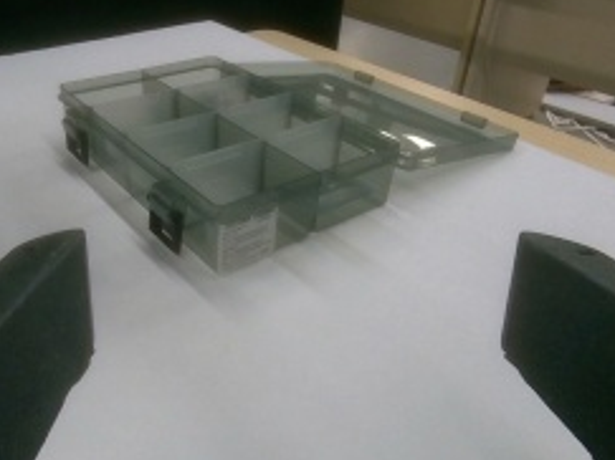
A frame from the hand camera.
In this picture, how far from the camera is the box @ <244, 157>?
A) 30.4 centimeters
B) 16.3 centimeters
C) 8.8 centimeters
A)

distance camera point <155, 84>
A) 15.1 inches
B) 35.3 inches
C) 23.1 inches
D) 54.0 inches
A)

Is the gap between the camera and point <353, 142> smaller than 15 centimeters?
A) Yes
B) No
B)

